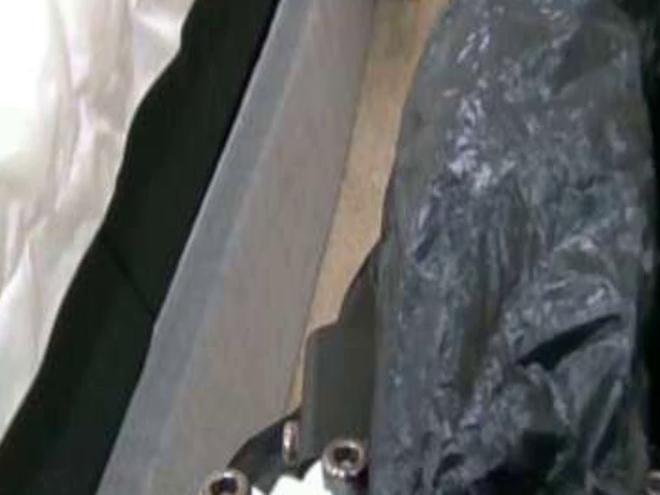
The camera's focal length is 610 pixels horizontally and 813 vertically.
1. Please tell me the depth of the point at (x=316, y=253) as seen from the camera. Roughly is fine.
roughly 76 centimeters
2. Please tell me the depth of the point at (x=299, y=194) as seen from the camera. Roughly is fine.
roughly 72 centimeters
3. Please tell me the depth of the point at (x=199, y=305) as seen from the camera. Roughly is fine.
roughly 54 centimeters
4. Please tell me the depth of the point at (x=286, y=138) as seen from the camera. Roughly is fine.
roughly 69 centimeters
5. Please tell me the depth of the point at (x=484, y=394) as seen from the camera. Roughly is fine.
roughly 8 centimeters
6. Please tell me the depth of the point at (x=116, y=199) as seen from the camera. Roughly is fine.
roughly 48 centimeters
